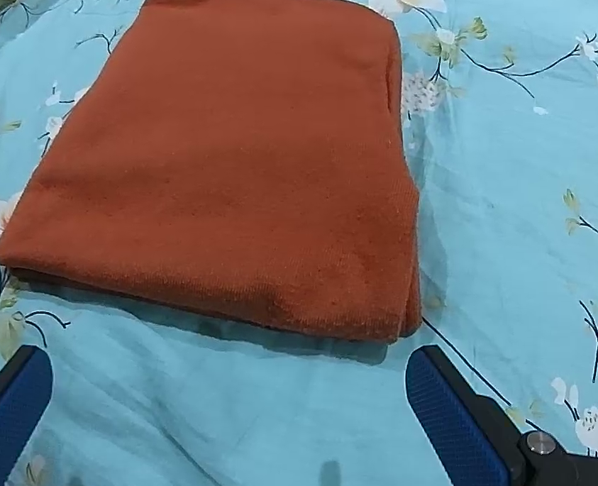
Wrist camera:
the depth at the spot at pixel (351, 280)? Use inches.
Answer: 7.9 in.
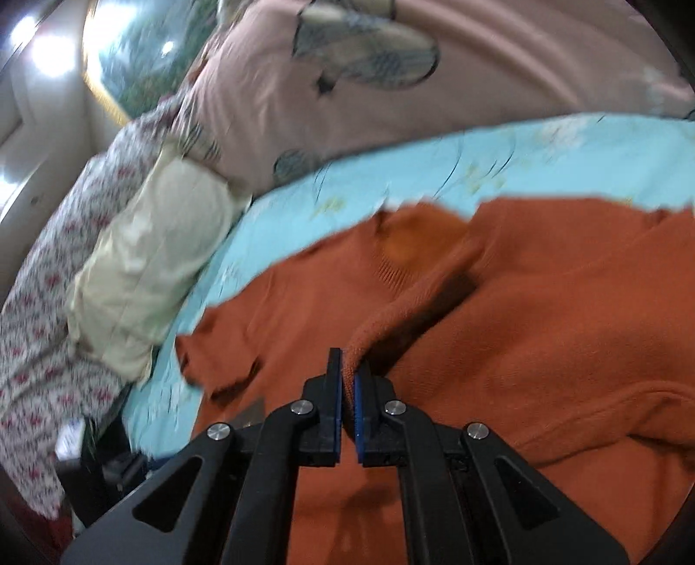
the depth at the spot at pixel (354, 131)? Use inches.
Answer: 14.8 in.
